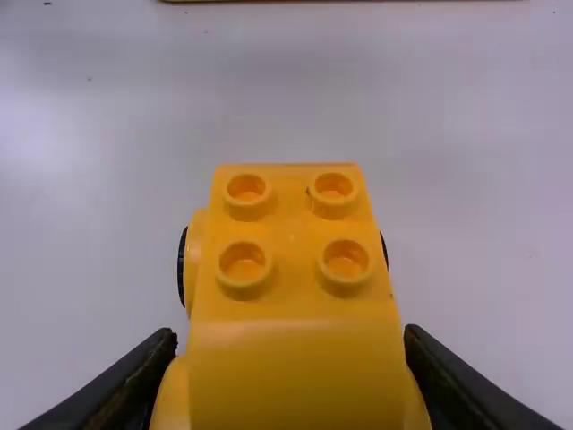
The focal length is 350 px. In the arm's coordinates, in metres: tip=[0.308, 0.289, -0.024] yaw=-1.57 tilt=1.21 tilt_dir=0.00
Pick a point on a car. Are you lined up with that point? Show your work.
Car: at (295, 300)
Going straight down, the gripper lands at: (290, 347)
Error right in the image ≈ 0.000 m
Error up in the image ≈ -0.008 m, ignoring height (the point only appears above the landing spot because of the viewpoint)
Image right, in the arm's axes = (cos(yaw), sin(yaw)) = (cos(-1.57), sin(-1.57)) = (0.001, -1.000)
Image up, in the arm's axes = (-sin(yaw), cos(yaw)) = (1.000, 0.001)
Move = error right × image right + error up × image up = 0.000 × (0.001, -1.000) + (-0.008) × (1.000, 0.001) = (-0.008, 0.000) m
New position = tip + move = (0.308, 0.289) + (-0.008, 0.000) = (0.300, 0.289) m
Length of the move = √((-0.008)² + 0.000²) = 0.008 m
Lined up (within 0.02 m)? 0.008 < 0.02, so yes
